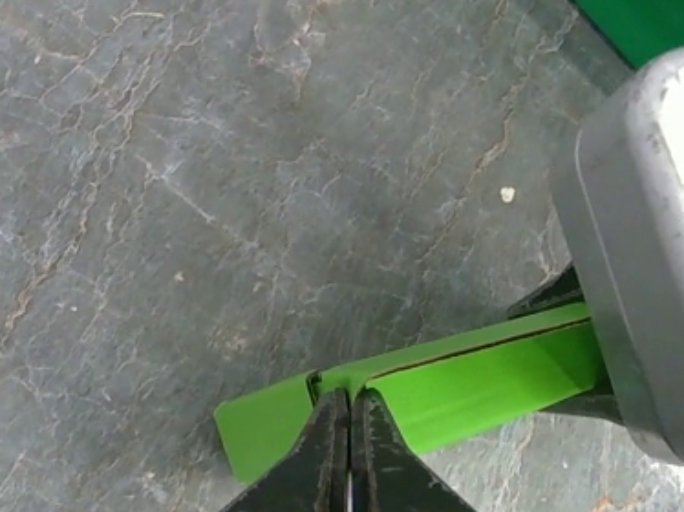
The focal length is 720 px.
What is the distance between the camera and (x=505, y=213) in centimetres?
29.0

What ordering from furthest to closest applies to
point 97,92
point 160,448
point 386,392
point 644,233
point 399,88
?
1. point 399,88
2. point 97,92
3. point 160,448
4. point 386,392
5. point 644,233

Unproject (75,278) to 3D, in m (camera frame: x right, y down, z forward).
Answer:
(-0.083, 0.007, 0.225)

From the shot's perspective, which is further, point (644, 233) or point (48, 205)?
point (48, 205)

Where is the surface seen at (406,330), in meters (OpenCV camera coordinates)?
(0.024, 0.027, 0.262)

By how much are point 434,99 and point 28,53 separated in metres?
0.15

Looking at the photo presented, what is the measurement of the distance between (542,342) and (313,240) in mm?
101

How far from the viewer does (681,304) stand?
6.4 centimetres

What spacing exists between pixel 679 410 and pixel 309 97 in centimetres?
21.9

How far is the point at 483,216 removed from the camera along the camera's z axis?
285mm

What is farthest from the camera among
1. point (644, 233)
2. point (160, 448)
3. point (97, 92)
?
point (97, 92)

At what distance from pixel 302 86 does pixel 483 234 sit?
89mm

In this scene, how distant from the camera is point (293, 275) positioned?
0.25 metres

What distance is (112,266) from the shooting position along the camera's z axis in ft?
0.76

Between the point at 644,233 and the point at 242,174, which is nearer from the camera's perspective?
the point at 644,233

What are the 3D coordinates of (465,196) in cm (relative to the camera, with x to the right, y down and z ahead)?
(4.9, -2.3, 28.4)

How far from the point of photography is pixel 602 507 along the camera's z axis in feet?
0.90

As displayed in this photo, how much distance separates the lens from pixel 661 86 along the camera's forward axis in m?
0.06

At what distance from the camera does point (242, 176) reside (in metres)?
0.25

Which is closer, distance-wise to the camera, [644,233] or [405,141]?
[644,233]

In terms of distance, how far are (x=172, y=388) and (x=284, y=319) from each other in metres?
0.04

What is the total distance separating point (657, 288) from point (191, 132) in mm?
206

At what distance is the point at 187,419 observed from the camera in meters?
0.23
